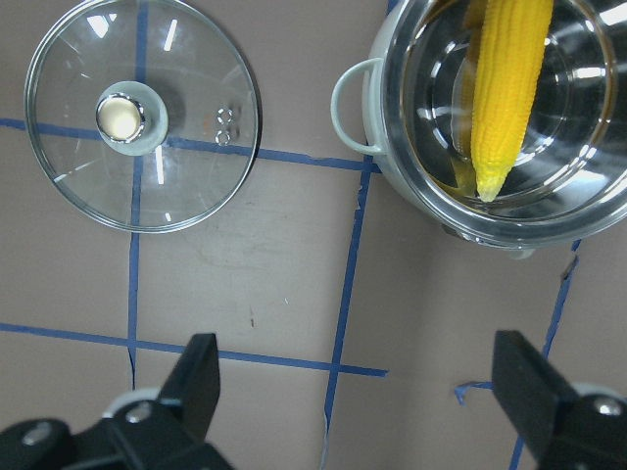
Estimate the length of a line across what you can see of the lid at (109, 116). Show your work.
Real size ≈ 23.3 cm
Opposite edges: (24, 116), (260, 116)
Size in pixels = 260 − 24 = 236 px
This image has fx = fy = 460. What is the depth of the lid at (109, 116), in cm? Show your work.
Depth = focal length × real size ÷ size in pixels = 460 × 23.3 ÷ 236 = 45.4 cm
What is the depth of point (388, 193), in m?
0.484
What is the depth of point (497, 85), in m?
0.372
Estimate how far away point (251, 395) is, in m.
0.547
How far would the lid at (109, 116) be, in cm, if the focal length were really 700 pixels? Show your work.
Depth = focal length × real size ÷ size in pixels = 700 × 23.3 ÷ 236 = 69.1 cm
